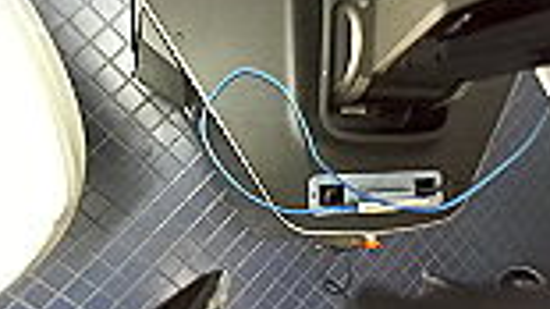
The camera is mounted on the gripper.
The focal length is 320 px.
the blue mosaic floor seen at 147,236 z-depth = 27.2 in.
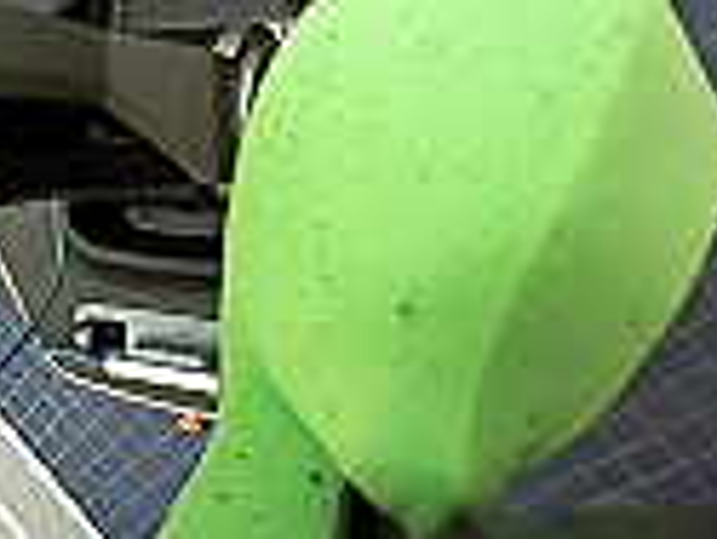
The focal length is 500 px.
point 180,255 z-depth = 15.8 in.
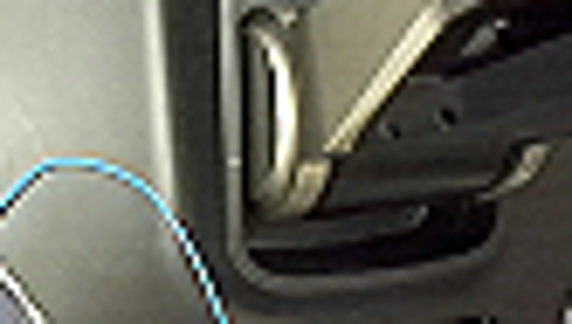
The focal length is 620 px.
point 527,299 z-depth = 19.8 in.
